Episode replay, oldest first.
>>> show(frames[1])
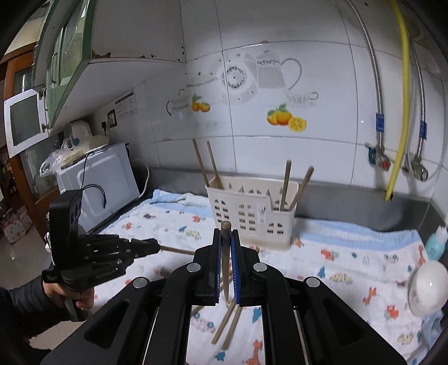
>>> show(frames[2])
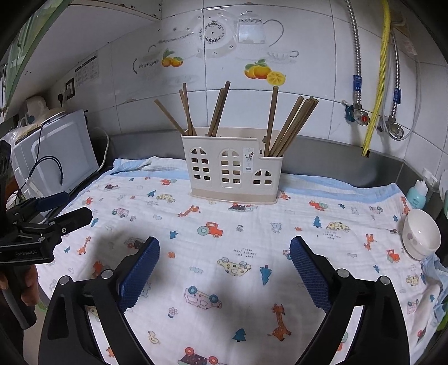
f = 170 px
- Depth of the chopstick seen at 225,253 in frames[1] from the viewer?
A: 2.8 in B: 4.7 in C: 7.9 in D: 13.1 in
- B
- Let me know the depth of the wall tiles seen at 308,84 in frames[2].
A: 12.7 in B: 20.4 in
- A
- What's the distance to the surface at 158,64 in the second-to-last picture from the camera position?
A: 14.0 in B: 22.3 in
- A
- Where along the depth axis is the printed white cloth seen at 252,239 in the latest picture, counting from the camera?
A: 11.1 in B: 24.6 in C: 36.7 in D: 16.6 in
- A
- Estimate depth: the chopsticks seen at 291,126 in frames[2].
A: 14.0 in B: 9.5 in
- B
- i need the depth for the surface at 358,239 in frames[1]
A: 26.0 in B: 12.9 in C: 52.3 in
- B
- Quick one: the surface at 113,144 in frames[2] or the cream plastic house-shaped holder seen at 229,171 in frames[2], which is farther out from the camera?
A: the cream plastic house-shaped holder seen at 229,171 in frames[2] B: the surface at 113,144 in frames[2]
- B
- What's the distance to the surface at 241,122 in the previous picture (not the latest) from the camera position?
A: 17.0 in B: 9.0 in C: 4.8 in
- A
